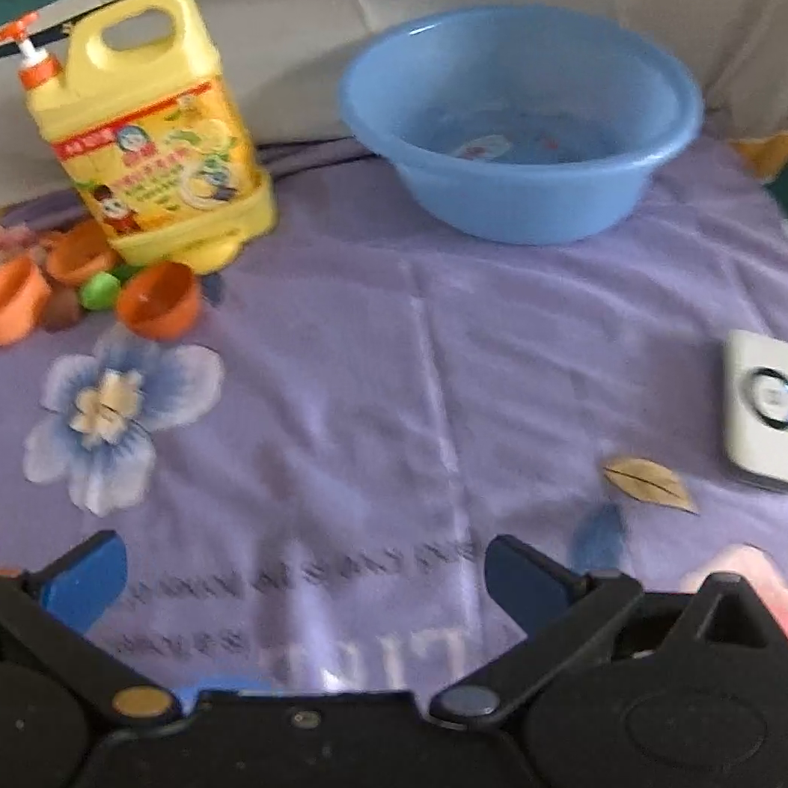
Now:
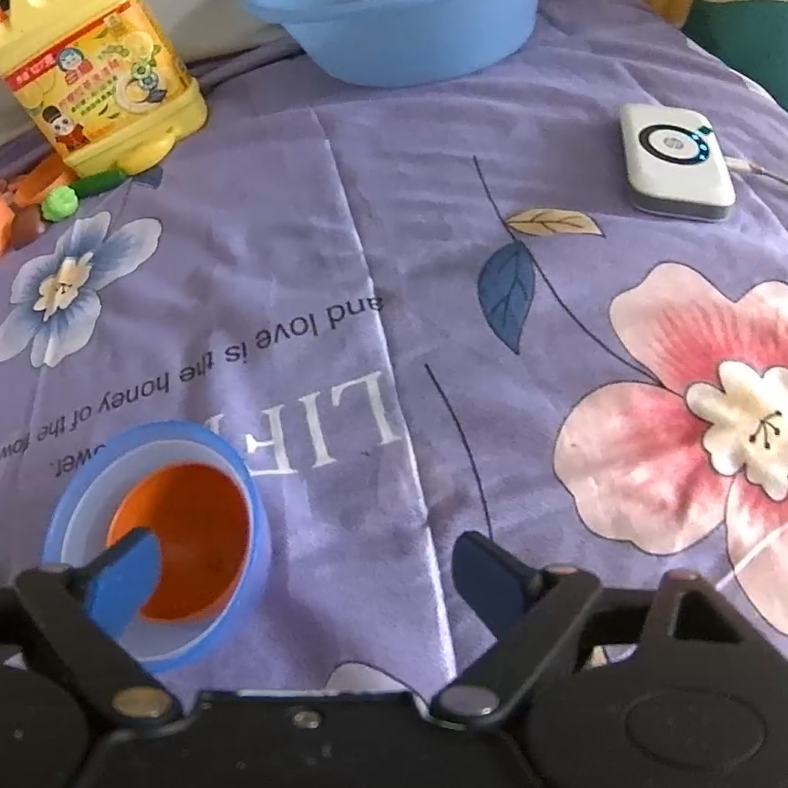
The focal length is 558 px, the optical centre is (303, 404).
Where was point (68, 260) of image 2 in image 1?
[111, 373]
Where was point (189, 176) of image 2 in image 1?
[257, 303]
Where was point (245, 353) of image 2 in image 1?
[326, 577]
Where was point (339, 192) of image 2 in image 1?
[429, 382]
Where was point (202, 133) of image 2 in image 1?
[271, 241]
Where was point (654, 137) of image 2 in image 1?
[755, 385]
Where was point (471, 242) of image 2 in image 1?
[568, 491]
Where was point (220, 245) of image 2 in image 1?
[294, 417]
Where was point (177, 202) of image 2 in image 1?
[243, 336]
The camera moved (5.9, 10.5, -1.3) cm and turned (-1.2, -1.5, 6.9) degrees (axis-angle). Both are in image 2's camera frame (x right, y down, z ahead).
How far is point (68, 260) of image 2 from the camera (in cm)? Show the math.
In image 1: (111, 373)
Lens distortion: too large to triangulate
Estimated depth ≈ 42.4 cm
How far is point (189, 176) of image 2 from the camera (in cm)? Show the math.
In image 1: (257, 303)
Lens distortion: too large to triangulate
Estimated depth ≈ 41.6 cm
